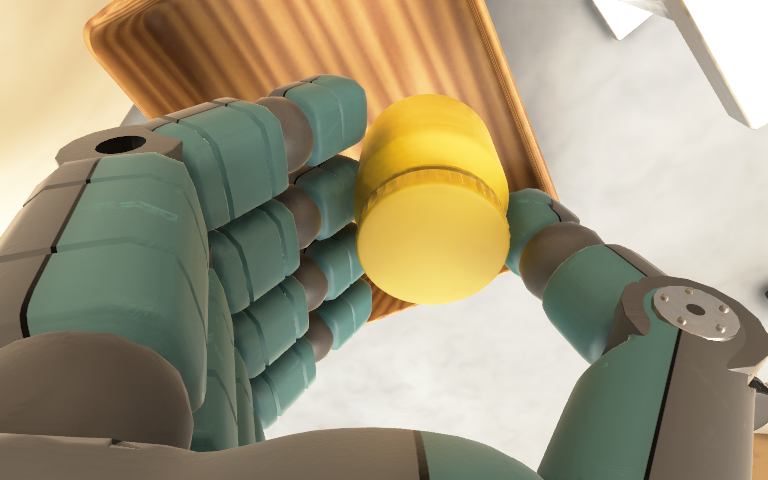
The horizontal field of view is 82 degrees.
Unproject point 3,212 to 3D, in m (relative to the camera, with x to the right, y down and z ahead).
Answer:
(-0.667, -0.048, 0.773)

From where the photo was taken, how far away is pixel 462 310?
0.336 metres

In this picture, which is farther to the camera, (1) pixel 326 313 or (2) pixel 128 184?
(1) pixel 326 313

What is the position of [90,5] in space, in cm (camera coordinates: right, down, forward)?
(-33.8, -27.0, 50.7)

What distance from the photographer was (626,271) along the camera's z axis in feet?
0.397

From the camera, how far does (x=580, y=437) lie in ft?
0.280

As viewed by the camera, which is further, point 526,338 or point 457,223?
point 526,338

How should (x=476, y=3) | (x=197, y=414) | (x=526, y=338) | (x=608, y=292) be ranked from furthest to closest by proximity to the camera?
1. (x=526, y=338)
2. (x=476, y=3)
3. (x=608, y=292)
4. (x=197, y=414)

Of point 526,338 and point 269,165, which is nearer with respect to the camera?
point 269,165

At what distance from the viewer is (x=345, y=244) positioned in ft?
0.545

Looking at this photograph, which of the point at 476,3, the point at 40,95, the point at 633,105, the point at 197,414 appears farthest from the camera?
the point at 40,95

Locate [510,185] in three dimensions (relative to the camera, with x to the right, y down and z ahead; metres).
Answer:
(0.077, -0.033, 0.269)

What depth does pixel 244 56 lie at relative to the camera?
23.1 cm

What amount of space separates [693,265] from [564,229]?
0.225 metres

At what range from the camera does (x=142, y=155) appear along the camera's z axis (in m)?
0.086

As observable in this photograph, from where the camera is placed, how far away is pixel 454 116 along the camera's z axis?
0.512 feet

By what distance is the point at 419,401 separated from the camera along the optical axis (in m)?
0.405

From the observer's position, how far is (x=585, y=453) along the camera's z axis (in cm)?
8.1

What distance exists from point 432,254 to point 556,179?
0.165 m

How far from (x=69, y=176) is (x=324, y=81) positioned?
79mm

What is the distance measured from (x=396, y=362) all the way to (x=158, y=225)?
32.7 cm

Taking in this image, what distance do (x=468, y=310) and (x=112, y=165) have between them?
0.287m

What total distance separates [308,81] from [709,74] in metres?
0.127
